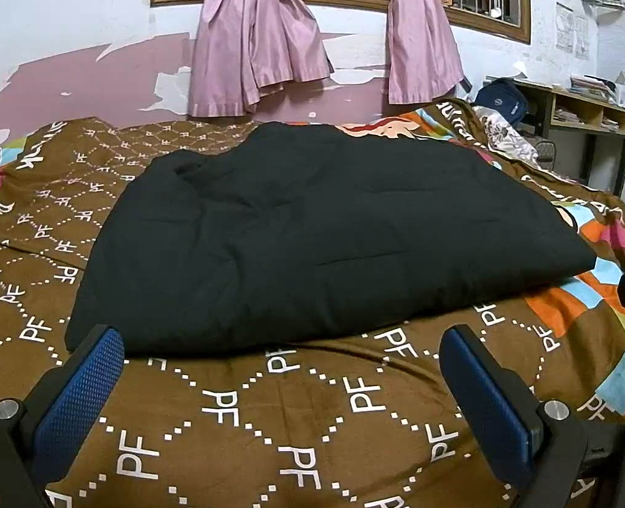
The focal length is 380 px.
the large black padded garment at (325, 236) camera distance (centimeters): 29
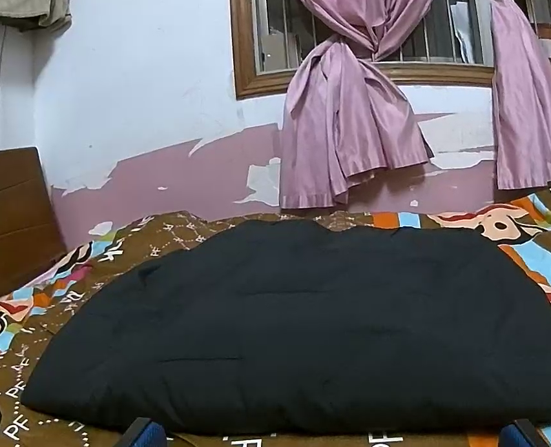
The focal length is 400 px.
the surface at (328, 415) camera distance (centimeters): 25
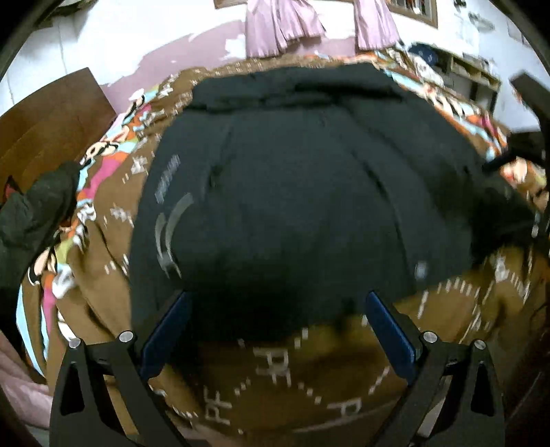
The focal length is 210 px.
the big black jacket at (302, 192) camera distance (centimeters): 14
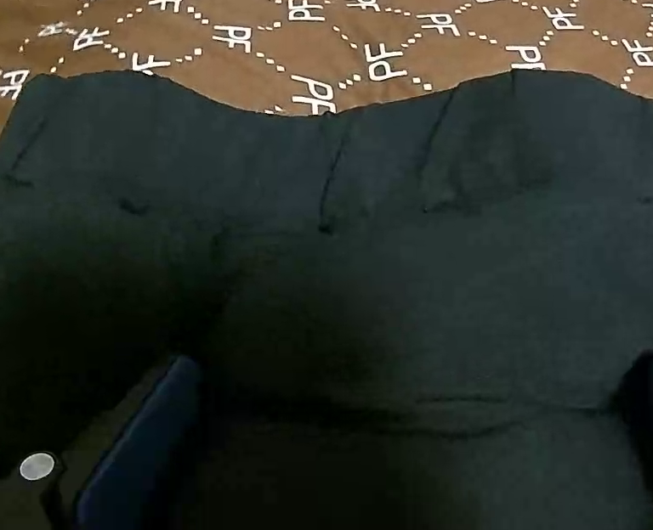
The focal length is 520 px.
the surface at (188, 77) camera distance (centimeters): 28
